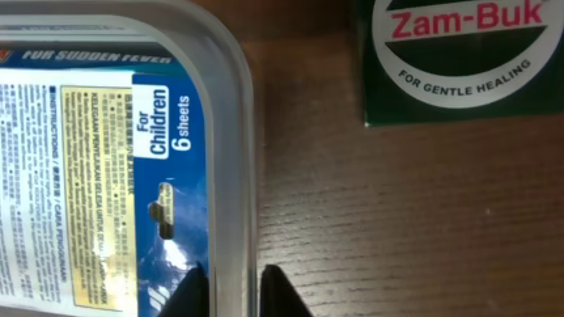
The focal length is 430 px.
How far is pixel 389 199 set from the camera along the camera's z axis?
0.589 feet

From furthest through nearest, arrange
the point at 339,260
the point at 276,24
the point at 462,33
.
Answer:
the point at 339,260 > the point at 276,24 > the point at 462,33

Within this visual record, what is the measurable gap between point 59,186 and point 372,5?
0.413 ft

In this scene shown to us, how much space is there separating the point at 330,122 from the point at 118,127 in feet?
0.27

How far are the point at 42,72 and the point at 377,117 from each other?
11.8 cm

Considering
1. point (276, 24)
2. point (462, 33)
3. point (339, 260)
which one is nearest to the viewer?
point (462, 33)

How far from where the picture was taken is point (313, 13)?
163 mm

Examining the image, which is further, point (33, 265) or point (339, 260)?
point (339, 260)

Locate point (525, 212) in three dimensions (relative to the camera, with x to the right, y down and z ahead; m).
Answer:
(0.094, 0.021, 0.177)

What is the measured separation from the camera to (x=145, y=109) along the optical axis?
14.1cm

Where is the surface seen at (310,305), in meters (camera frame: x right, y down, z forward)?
(0.012, 0.065, 0.193)

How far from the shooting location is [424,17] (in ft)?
0.45

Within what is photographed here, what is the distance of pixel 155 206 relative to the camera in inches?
5.78

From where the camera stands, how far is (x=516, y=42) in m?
0.14

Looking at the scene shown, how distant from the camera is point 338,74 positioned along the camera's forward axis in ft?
0.55

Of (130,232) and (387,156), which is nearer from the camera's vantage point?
(130,232)

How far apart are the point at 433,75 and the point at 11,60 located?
0.15 m

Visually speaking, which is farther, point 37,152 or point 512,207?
point 512,207

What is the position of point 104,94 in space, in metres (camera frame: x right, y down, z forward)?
(-0.062, -0.022, 0.141)

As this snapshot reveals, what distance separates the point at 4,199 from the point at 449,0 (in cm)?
17.1

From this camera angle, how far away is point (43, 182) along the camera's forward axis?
0.15 meters

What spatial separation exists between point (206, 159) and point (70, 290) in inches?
3.08

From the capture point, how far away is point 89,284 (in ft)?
0.51
